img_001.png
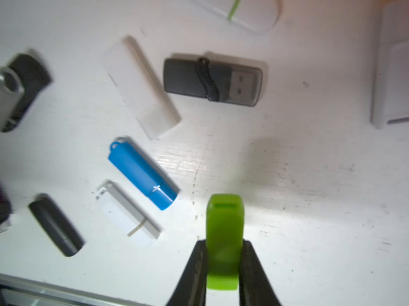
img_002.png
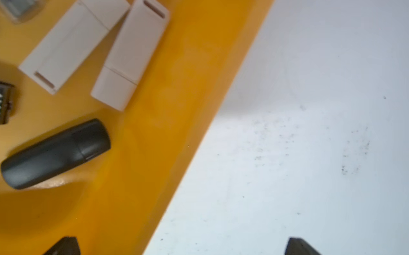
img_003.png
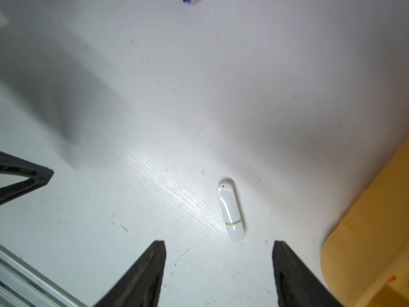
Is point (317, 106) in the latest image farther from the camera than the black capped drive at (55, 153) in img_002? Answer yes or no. yes
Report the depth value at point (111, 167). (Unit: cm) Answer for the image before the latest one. 11.6
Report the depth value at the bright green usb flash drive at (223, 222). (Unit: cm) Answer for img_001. 8.0
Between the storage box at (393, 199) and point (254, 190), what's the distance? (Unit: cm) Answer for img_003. 10.0
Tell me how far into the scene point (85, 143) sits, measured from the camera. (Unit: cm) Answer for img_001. 12.6
